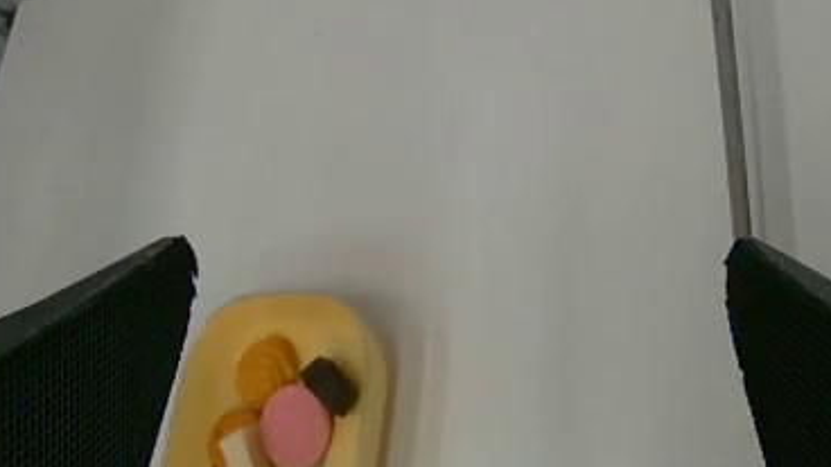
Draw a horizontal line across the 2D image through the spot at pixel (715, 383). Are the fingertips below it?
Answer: No.
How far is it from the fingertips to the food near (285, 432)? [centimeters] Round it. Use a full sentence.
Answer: The food near (285, 432) is located 36 cm from the end effector's fingertips.
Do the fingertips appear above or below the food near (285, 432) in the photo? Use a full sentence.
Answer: The fingertips appear above the food near (285, 432) in the photo.
